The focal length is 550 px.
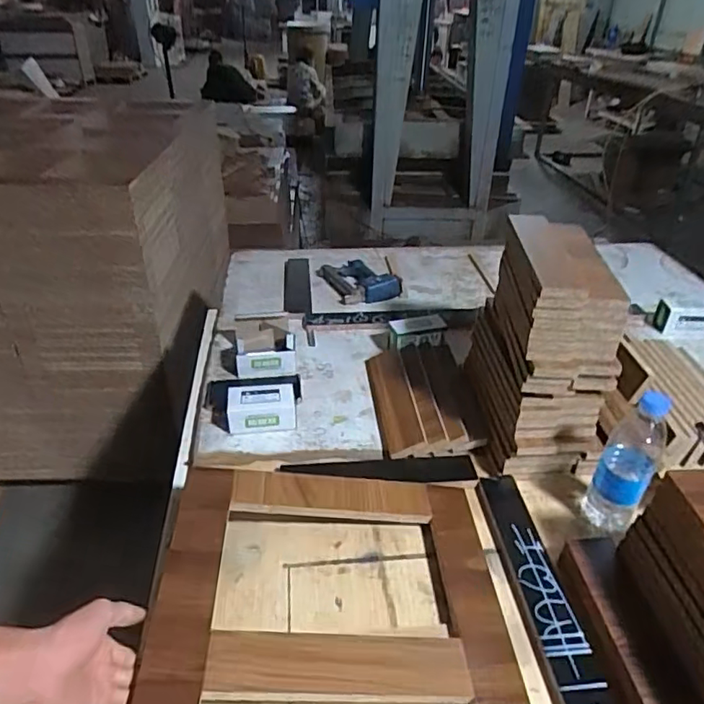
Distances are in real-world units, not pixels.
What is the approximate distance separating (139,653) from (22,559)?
65.14 inches

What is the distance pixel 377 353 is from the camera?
44.64 inches

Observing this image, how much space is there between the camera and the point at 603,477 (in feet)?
2.522

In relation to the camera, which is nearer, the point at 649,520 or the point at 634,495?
the point at 649,520

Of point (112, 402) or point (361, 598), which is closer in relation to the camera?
point (361, 598)

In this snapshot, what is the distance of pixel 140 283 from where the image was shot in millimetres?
1415

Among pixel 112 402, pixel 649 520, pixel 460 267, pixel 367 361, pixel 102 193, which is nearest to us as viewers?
pixel 649 520

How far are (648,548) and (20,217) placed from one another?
1.501m

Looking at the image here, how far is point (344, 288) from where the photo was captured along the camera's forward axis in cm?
137.1

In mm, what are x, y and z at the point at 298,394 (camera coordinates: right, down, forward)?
(-97, 77, 997)

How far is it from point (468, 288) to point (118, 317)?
934 mm

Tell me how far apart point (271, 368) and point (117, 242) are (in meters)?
0.589

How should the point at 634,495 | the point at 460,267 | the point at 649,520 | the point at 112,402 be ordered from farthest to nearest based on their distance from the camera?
1. the point at 112,402
2. the point at 460,267
3. the point at 634,495
4. the point at 649,520

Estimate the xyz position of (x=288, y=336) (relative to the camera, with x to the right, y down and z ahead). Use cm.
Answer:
(-12.8, -3.1, 110.8)

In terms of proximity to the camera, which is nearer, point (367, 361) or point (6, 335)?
point (367, 361)

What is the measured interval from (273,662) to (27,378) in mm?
1375

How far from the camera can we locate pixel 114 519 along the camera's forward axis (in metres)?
1.910

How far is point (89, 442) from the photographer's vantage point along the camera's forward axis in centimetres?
179.2

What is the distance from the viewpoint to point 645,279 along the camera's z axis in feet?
4.910

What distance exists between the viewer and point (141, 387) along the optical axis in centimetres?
164.8

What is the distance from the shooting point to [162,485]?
188.9 centimetres

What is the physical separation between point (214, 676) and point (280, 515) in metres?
0.238

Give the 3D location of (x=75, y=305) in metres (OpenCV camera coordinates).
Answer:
(-0.732, -0.123, 1.463)
